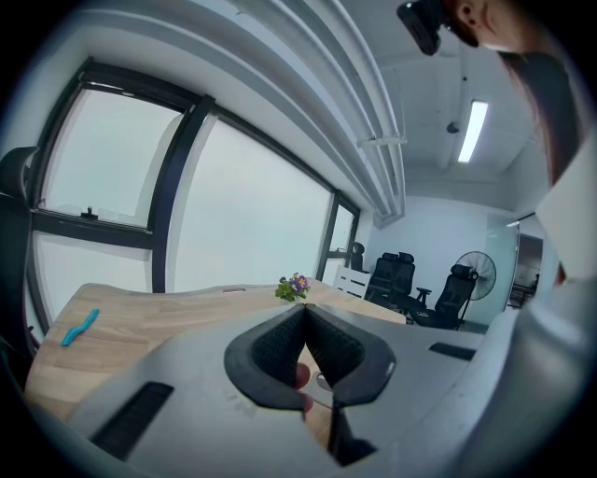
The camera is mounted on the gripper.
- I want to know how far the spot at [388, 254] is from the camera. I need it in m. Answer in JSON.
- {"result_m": 2.57}
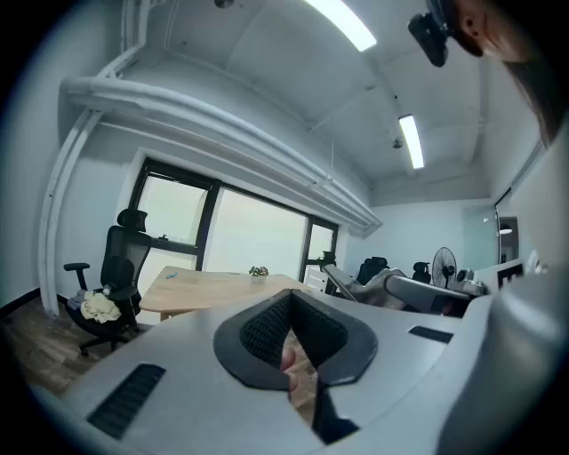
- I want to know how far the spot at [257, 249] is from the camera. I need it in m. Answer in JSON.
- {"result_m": 1.93}
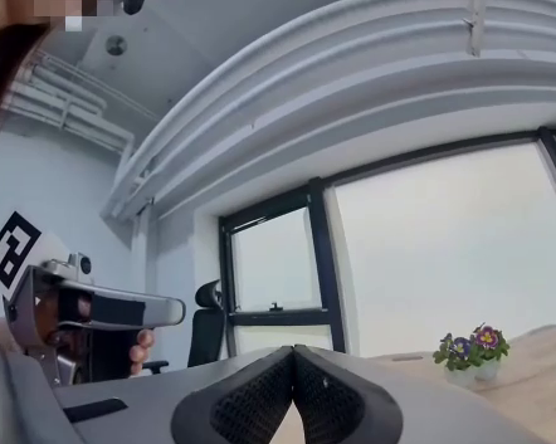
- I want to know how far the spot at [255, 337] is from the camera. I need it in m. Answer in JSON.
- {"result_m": 1.27}
